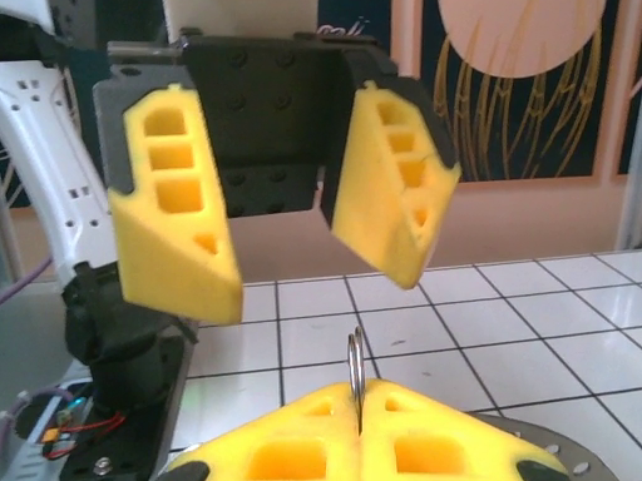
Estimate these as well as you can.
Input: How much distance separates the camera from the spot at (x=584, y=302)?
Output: 63.2 centimetres
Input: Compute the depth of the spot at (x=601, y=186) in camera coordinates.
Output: 81.0 centimetres
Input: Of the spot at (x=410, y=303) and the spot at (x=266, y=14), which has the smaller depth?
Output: The spot at (x=266, y=14)
